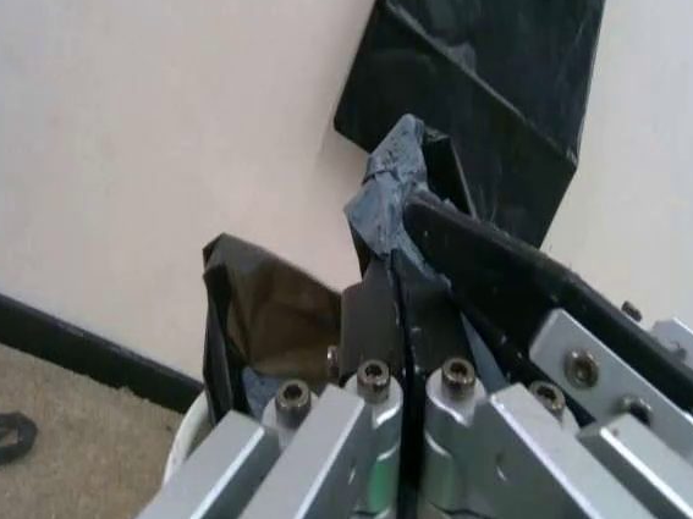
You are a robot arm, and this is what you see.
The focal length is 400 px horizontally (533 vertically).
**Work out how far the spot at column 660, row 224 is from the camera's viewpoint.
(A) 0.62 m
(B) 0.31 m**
A

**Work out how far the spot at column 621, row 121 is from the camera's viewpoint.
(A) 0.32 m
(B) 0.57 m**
B

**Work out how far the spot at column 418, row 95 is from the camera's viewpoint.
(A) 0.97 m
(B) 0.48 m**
B

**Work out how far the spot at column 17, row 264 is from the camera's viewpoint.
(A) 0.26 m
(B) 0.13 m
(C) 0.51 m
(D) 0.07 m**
C

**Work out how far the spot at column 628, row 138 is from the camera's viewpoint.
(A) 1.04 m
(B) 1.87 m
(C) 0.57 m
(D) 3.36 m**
C

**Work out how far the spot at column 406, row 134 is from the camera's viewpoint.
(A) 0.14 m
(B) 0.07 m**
A

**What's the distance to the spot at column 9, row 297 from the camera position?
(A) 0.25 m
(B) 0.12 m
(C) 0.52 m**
C

